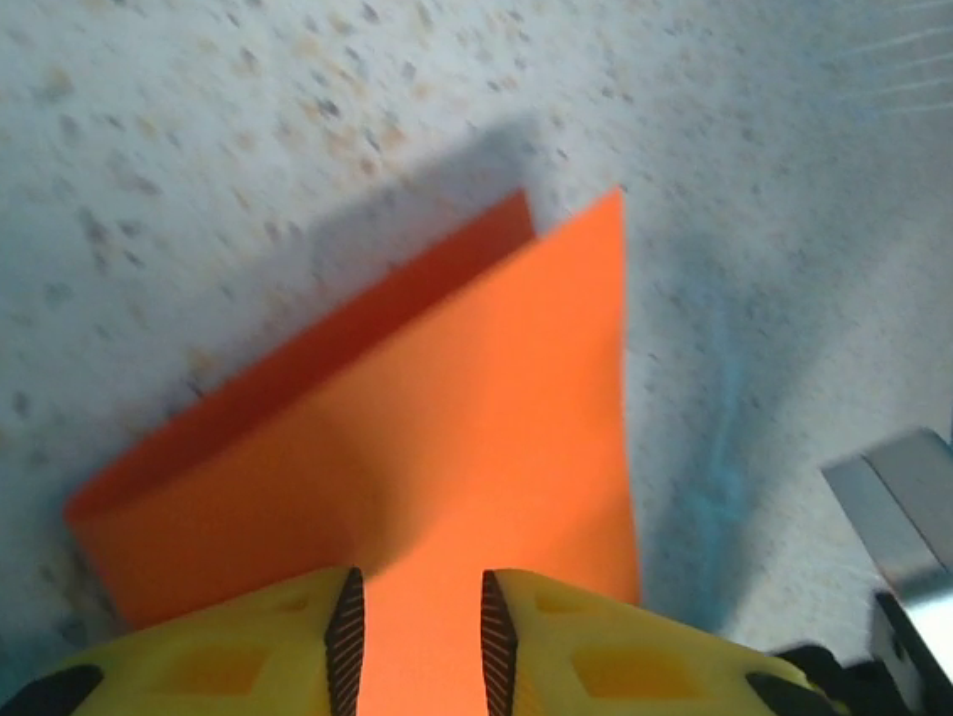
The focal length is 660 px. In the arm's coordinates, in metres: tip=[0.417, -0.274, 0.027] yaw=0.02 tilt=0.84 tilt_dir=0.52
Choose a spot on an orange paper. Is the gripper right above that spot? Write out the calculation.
Orange paper: at (449, 444)
Spot straight below the gripper: (360, 569)
Offset right in the image ≈ 0.019 m
Offset up in the image ≈ 0.018 m
Image right, in the arm's axes = (cos(yaw), sin(yaw)) = (cos(0.02), sin(0.02)) = (1.000, 0.020)
Image up, in the arm's axes = (-sin(yaw), cos(yaw)) = (-0.020, 1.000)
Move = offset right * image right + offset up * image up = 0.019 * (1.000, 0.020) + 0.018 * (-0.020, 1.000) = (0.019, 0.018) m
Goal = tip + move = (0.417, -0.274) + (0.019, 0.018) = (0.436, -0.256) m
Length of the move = sqrt(0.019^2 + 0.018^2) = 0.026 m
Lined up (within 0.02 m)? 0.026 >= 0.02, so no
